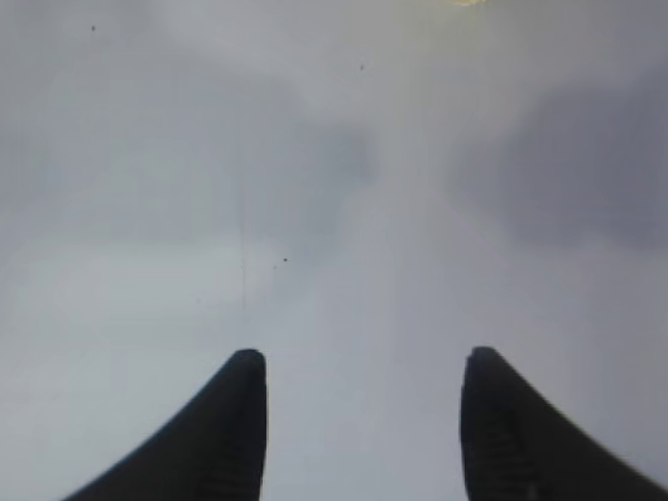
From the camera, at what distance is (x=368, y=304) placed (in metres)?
0.250

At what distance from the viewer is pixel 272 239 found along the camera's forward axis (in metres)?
0.248

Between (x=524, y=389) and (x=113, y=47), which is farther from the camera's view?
(x=113, y=47)

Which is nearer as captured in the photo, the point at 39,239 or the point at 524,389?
the point at 524,389

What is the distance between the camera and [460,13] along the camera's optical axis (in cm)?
23.9

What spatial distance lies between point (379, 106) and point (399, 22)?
3.3 cm

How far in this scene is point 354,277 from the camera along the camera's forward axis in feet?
0.817

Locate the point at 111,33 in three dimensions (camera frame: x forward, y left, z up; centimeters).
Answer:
(24.1, 8.6, 8.4)

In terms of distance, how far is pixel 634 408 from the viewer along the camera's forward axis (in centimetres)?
25.3

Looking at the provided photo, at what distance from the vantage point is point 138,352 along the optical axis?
25.3cm

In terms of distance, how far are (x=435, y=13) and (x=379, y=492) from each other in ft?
0.632

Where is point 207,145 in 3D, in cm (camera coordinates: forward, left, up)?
(24.5, 5.0, 4.1)

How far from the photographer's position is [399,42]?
0.240 metres

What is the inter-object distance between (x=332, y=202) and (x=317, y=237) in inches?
0.60

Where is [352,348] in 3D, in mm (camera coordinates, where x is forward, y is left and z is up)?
(252, -8, -40)

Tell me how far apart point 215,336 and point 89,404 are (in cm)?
5.7

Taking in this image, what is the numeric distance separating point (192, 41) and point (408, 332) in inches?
5.62

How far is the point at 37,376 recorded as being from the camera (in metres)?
0.254

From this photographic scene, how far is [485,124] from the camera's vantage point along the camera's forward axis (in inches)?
9.54

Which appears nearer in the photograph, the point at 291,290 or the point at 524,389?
the point at 524,389

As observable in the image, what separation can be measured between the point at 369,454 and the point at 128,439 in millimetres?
97
